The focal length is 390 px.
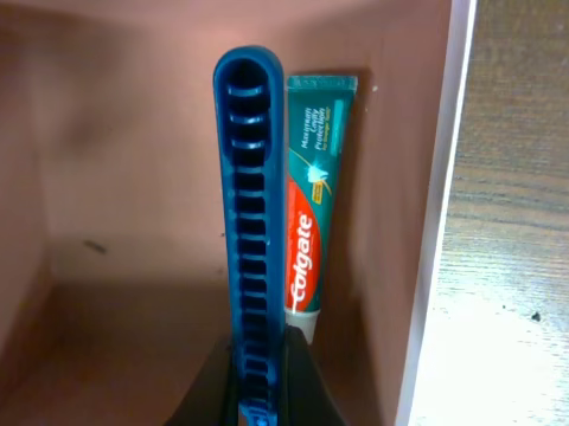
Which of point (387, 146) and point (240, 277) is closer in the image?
point (240, 277)

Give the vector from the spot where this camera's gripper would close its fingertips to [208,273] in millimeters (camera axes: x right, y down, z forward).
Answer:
(-36, 3, 136)

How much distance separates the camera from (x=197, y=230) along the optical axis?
0.732 feet

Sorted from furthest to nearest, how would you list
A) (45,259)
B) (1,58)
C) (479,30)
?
(45,259)
(479,30)
(1,58)

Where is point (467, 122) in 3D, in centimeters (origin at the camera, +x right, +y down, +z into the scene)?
(9.5, -4.7, 21.1)

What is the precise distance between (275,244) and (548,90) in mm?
201

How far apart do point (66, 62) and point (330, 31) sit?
0.14 meters

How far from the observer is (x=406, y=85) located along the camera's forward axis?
8.08 inches

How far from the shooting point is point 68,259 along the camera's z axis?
22.7 centimetres

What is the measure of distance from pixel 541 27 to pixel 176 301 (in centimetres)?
24.4

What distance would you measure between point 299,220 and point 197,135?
7.3cm

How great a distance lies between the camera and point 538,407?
25.8cm

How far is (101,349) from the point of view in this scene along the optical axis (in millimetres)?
238

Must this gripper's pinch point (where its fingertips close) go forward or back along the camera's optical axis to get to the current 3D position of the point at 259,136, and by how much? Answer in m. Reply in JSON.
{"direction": "back", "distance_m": 0.027}

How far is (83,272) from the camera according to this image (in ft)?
0.75

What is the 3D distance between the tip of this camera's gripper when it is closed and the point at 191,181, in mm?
139

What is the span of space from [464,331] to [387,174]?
11.0 centimetres

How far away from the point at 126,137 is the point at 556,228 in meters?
0.24

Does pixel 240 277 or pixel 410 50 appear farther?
pixel 410 50

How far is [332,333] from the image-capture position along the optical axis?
0.24 meters

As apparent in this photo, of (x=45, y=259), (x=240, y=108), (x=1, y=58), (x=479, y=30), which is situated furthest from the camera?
(x=45, y=259)

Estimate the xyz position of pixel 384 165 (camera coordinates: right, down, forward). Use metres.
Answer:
(0.054, -0.026, 0.215)

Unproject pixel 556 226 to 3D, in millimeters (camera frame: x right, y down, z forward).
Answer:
(148, 7, 227)

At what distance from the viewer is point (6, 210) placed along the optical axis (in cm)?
18.4

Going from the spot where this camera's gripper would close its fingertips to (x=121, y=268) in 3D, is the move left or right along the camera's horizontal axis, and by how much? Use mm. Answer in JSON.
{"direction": "left", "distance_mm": 90}

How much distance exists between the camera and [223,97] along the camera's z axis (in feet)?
0.21

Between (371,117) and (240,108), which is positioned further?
(371,117)
